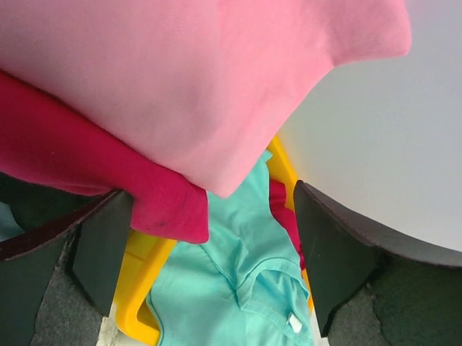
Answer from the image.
remaining gripper advance to the soft light pink cotton t-shirt at pixel x=190, y=56?
[1] 0.095 metres
[2] 0.052 metres
[3] 0.029 metres
2
How far is the small white label at pixel x=294, y=322 from my fingertips?
[1] 0.301 metres
[2] 0.551 metres
1
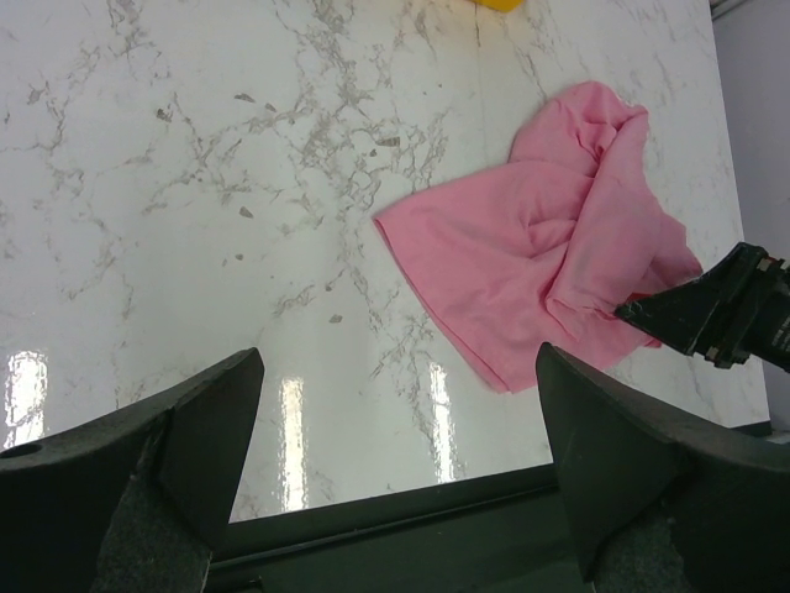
remaining gripper advance to the pink cloth at pixel x=520, y=253?
[1] 0.988 metres
[2] 0.508 metres
[3] 0.261 metres
3
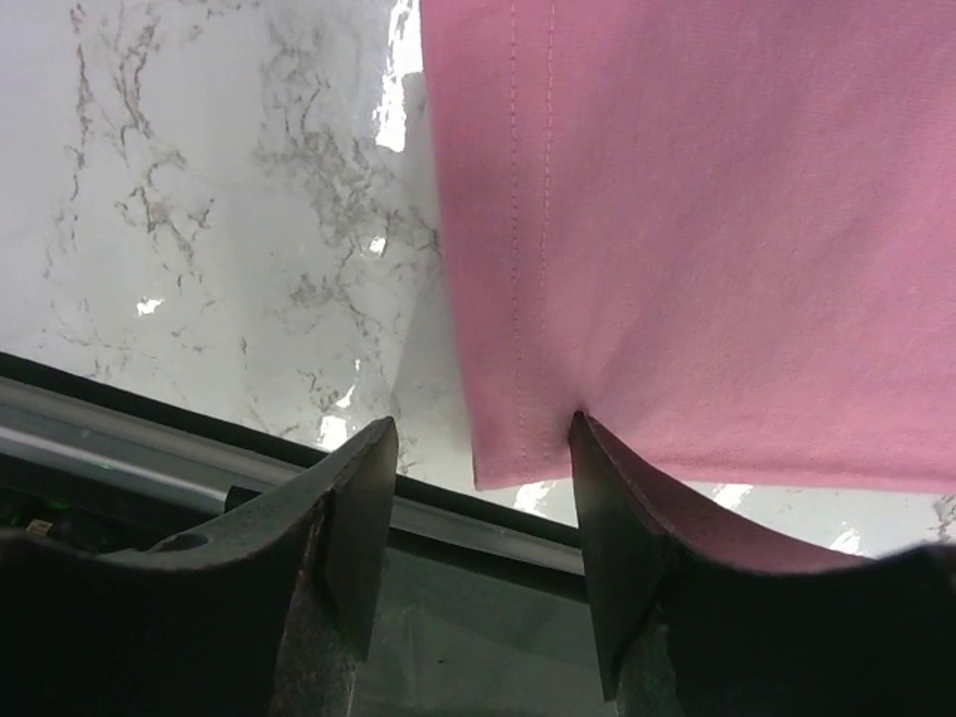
remaining gripper advance to the pink cloth at pixel x=698, y=194?
[1] 0.029 metres
[2] 0.018 metres
[3] 0.071 metres
[4] 0.045 metres
2
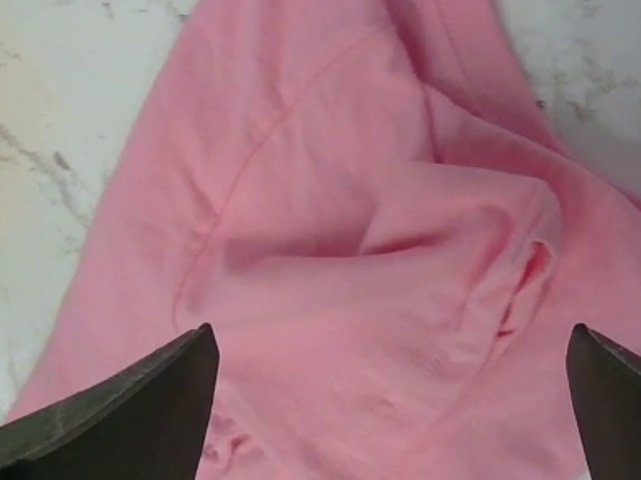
remaining gripper advance to the soft light pink cotton t-shirt at pixel x=345, y=187?
[1] 0.217 metres
[2] 0.462 metres
[3] 0.048 metres
[4] 0.102 metres
4
